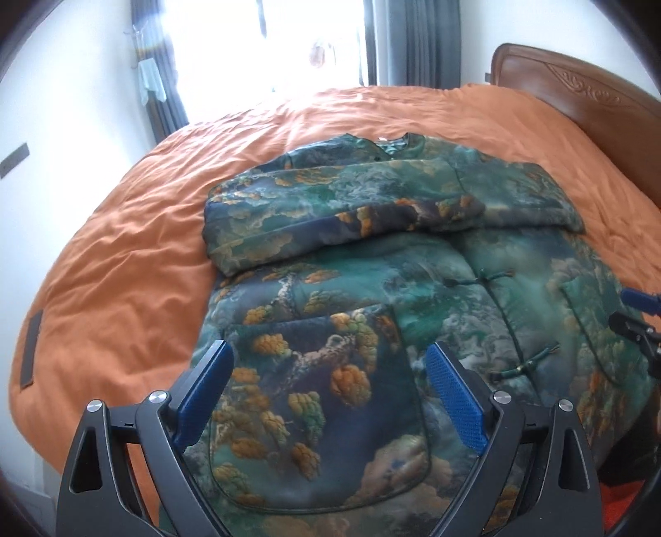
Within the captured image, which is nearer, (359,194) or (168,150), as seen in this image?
(359,194)

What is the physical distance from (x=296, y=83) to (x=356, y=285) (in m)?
2.793

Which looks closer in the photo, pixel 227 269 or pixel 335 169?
pixel 227 269

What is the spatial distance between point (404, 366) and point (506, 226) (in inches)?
9.14

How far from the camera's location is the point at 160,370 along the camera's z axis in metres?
0.183

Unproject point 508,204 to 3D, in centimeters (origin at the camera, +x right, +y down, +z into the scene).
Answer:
(24.0, -9.4, 26.6)

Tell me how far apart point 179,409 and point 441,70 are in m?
2.714

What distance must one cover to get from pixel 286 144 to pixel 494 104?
43.02 inches

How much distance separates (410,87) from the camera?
1.219 metres

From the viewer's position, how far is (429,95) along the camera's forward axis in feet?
3.382

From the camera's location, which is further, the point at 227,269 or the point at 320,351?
the point at 227,269

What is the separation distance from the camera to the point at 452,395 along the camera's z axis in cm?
8.2

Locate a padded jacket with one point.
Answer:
(355, 289)

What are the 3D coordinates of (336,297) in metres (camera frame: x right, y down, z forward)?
(0.007, 0.018, 0.196)

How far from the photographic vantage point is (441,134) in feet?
1.783

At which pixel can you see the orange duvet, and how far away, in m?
(124, 256), 0.281 m

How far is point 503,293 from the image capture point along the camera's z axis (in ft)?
0.615

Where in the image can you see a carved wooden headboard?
(578, 87)

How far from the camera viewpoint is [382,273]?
212 millimetres

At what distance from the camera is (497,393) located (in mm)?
67
